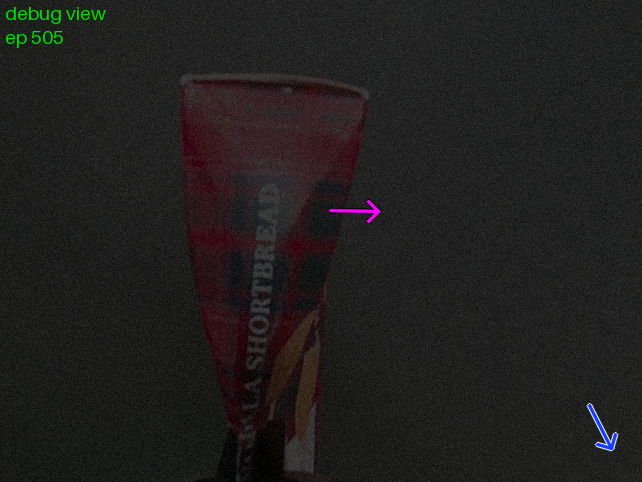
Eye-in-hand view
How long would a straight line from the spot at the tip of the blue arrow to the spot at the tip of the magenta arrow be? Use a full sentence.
Measured point to point, the spot at the tip of the blue arrow and the spot at the tip of the magenta arrow are 30.6 cm apart.
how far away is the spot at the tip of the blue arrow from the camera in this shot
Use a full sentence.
The depth of the spot at the tip of the blue arrow is 47.9 cm.
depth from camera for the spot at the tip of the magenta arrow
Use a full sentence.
The spot at the tip of the magenta arrow lies at roughly 44.1 cm from the camera.
